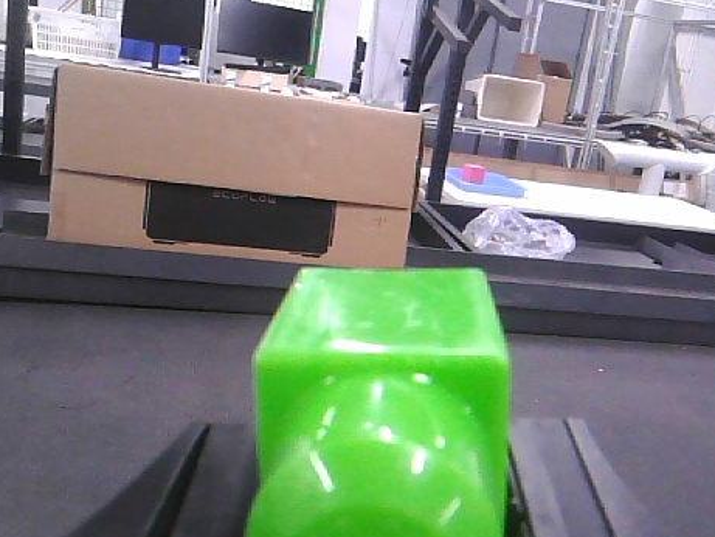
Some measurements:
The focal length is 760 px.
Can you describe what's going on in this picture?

A shiny bright green object with a cube-like top fills the lower middle of the view, close to the camera. Behind it, a long cardboard box and a crumpled clear plastic bag sit beyond the edge of a dark surface. The background is a cluttered workspace with monitors, metal shelving and assorted boxes.

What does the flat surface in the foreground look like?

It is a plain, dark grey surface with a raised dark edge along the back.

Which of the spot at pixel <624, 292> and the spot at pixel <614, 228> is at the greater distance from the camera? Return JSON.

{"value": "spot at pixel <614, 228>"}

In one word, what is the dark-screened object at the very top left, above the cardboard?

Monitor

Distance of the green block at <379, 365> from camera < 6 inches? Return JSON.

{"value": true}

